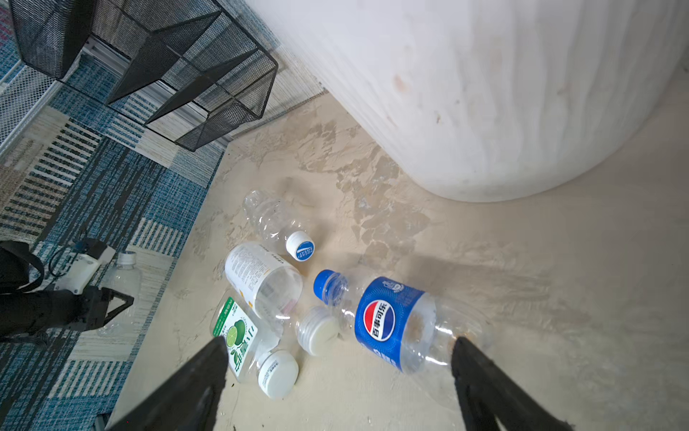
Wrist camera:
Q1. Would carrying the white cap at pixel column 278, row 371 to the Pepsi bottle at pixel column 407, row 325 move it farther from the camera or closer to the camera?
(A) closer (B) farther
A1. (A)

Q2. What 3D move in camera directions (left/right, up/down, forward/back) takes the Pepsi bottle at pixel column 407, row 325 to the position of the white bottle at pixel column 276, row 222?
(A) 131 mm left, 61 mm up, 153 mm forward (B) 131 mm left, 61 mm down, 153 mm forward (C) 131 mm right, 61 mm down, 153 mm forward (D) 131 mm right, 61 mm up, 153 mm forward
A2. (A)

Q3. Seen from the wrist camera, is moving the white cap at pixel column 278, row 371 toward the Pepsi bottle at pixel column 407, row 325 a move to the right or to the left?
(A) left (B) right
A3. (B)

Q4. In the image, to move the white cap at pixel column 278, row 371 to the white bottle at pixel column 276, row 222, is the direction down or up?
(A) down (B) up
A4. (B)

